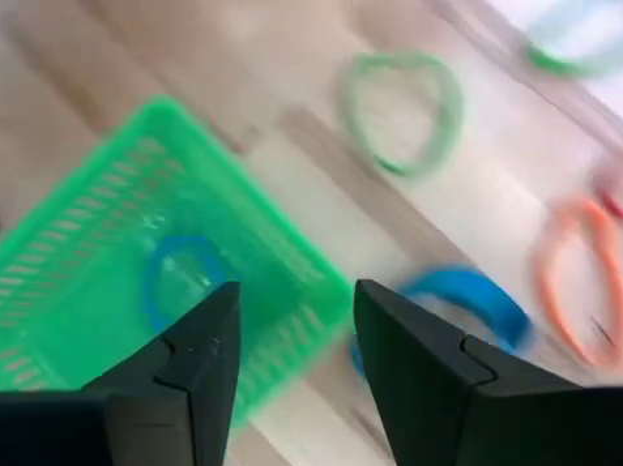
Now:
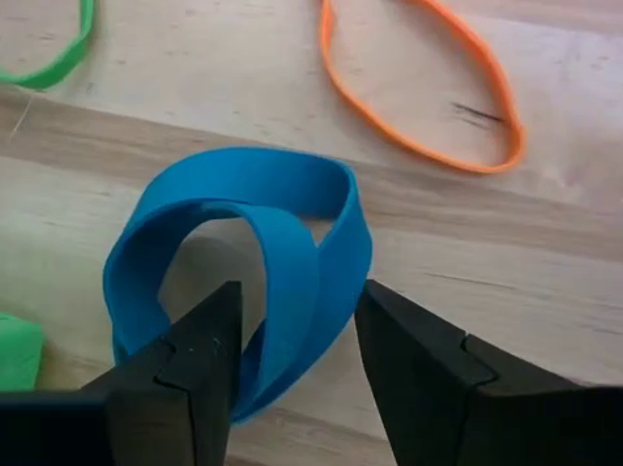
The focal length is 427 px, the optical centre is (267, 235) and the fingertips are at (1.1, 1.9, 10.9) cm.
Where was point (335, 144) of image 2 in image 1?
[523, 302]
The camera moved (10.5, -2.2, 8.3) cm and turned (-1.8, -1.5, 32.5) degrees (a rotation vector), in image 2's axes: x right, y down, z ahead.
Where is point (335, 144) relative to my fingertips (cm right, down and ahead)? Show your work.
Same point in image 1: (523, 302)
Lens distortion: small
With the camera's turn undone = (523, 302) rotated by (1.8, 1.5, -32.5) degrees = (530, 137)
Parallax in x = 530 - 335 = 195 px
Pixels from centre = 530 - 267 = 263 px
Depth = (focal length * move right - pixels from centre * move ahead) / parallax = (427 * 10.5 - 263 * 8.3) / 195 = (4483.5 - 2182.9) / 195 = 2300.6 / 195 = 11.8 cm
Right of the camera = (x - centre x) * depth / focal length = (335 - 267) * 11.8 / 427 = 1.9 cm
Down from the camera = (y - centre y) * depth / focal length = (144 - 235) * 11.8 / 427 = -2.5 cm
Offset = (right, down, depth) - fingertips = (1.9, -2.5, 11.8) - (1.1, 1.9, 10.9) = (0.8, -4.4, 0.9) cm
If I closed now, would that point be between the fingertips? no
